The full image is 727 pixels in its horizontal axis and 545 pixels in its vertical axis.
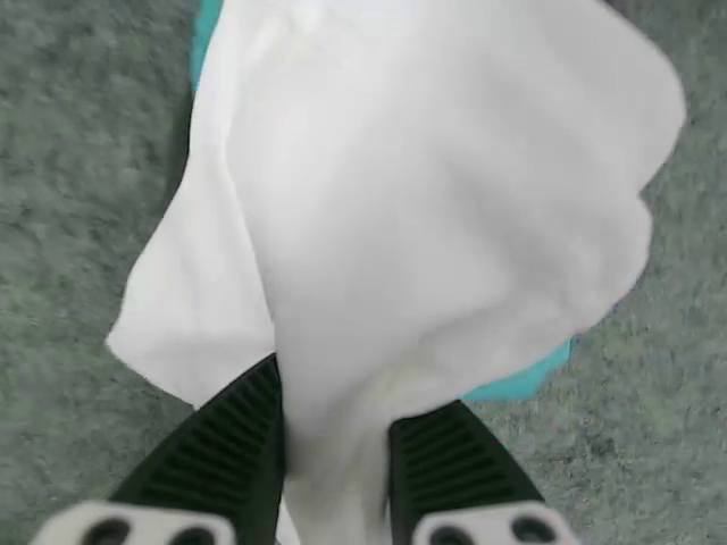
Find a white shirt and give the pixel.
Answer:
(454, 206)

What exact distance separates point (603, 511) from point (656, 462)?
0.130ft

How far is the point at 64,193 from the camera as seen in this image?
220 millimetres

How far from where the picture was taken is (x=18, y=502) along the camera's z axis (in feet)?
0.825

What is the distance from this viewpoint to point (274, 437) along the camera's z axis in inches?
3.87

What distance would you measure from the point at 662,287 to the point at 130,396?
10.47 inches

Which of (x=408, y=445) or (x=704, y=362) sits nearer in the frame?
(x=408, y=445)

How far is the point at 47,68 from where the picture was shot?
208 mm

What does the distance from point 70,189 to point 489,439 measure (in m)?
0.206

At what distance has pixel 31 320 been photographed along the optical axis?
23.1 cm

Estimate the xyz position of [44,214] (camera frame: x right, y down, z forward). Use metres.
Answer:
(-0.142, -0.025, 0.221)

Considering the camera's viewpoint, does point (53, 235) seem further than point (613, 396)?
No

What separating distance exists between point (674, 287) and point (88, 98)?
0.932ft

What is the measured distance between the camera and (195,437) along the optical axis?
92 millimetres

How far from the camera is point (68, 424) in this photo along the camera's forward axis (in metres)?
0.244

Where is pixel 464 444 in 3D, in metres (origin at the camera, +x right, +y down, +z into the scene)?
(0.017, 0.032, 0.095)

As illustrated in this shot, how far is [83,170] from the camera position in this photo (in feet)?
0.716
